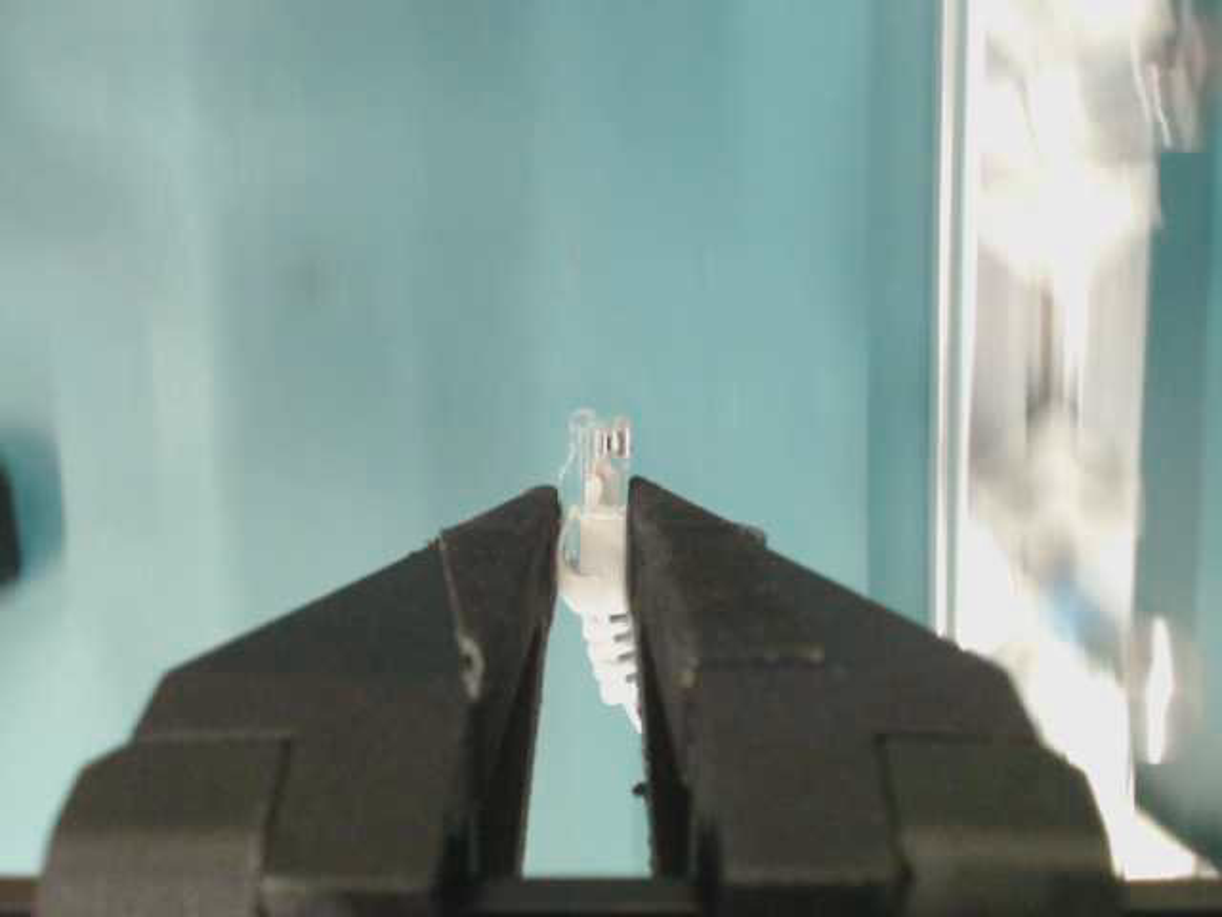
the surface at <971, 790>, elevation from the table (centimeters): 17.8
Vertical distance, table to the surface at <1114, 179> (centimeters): 3.4
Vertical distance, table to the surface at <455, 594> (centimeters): 15.4
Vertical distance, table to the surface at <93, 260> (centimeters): 0.0
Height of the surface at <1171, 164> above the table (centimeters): 0.0
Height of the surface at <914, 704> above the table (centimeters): 17.0
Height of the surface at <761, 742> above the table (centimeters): 17.4
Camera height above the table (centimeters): 23.9
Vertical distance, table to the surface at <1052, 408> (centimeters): 3.2
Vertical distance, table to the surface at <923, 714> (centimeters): 17.1
